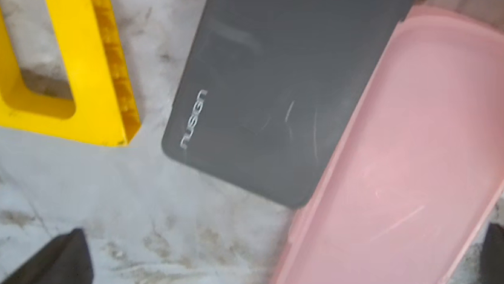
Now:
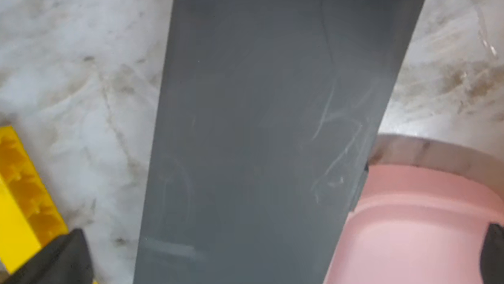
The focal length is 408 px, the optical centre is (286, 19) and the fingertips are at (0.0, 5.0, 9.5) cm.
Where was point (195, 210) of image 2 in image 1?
out of view
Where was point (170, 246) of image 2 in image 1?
[229, 30]
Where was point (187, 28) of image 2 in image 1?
out of view
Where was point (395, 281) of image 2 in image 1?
[426, 114]
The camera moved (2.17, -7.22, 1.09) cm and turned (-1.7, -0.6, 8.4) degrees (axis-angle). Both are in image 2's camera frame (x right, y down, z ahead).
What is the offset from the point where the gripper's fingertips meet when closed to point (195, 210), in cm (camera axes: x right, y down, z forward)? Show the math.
Match in image 1: out of view, so can't triangulate
Depth by eye ~ 13.8 cm
Right of the camera ~ -3.1 cm
Down from the camera ~ 6.0 cm
From the fingertips = (right, down, depth) - fingertips = (-3.1, 6.0, 13.8) - (0.0, 5.0, 9.5) = (-3.1, 1.0, 4.3) cm
If I closed now, would that point be between the fingertips? no
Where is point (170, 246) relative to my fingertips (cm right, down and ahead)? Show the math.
Match in image 1: (229, 30)
Lens distortion: small
With the camera's turn undone = (229, 30) rotated by (1.7, 0.6, -8.4) degrees = (235, 26)
Disparity in y = 26 - 246 = -220 px
Pixels from centre = 26 - 19 = 7 px
Depth = (focal length * move down - pixels from centre * move ahead) / disparity = (408 * (-7.22) - 7 * 1.09) / (-220) = (-2945.76 - 7.63) / (-220) = -2953.39 / (-220) = 13.4 cm
Right of the camera ~ -3.8 cm
Down from the camera ~ 6.9 cm
From the fingertips = (right, down, depth) - fingertips = (-3.8, 6.9, 13.4) - (0.0, 5.0, 9.5) = (-3.8, 1.9, 3.9) cm
If I closed now, would that point be between the fingertips? no
